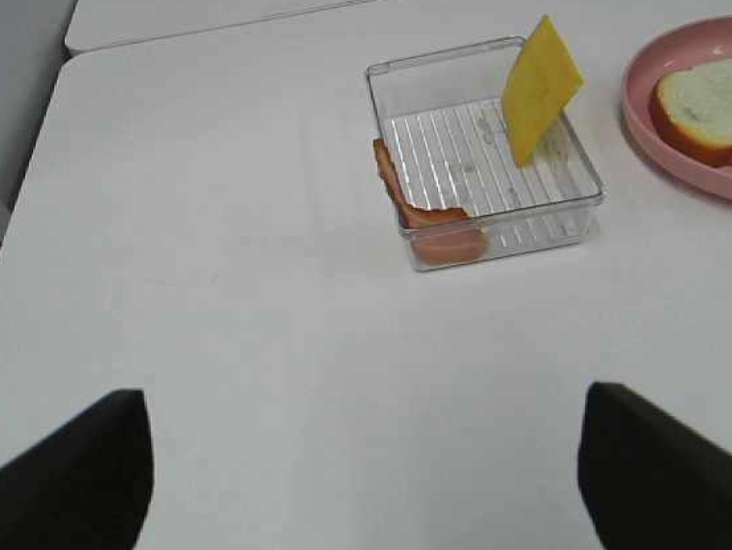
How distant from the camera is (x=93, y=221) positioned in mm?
523

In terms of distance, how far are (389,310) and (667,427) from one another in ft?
1.105

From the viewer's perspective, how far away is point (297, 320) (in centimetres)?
44.0

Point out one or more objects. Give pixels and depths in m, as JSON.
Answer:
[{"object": "cheese", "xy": [542, 89], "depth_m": 0.482}, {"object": "bacon", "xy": [403, 206], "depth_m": 0.430}]

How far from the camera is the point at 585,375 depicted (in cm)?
38.9

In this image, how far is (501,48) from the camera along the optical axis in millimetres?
526

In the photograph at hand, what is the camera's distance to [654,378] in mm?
382

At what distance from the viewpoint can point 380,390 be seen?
400mm

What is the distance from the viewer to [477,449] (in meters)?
0.369

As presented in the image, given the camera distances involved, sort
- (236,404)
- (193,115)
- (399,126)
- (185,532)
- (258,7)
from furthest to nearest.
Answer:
1. (258,7)
2. (193,115)
3. (399,126)
4. (236,404)
5. (185,532)

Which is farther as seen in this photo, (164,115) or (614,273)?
(164,115)

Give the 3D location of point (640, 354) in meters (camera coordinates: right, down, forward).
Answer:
(0.163, 0.047, 0.393)

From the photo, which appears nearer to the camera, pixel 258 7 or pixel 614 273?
pixel 614 273

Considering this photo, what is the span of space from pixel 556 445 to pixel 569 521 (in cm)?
4.0

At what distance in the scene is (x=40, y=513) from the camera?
3.26 inches

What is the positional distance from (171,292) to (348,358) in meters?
0.144

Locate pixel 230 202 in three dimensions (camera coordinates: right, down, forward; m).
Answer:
(-0.108, -0.058, 0.520)

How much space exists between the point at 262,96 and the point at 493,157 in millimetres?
227
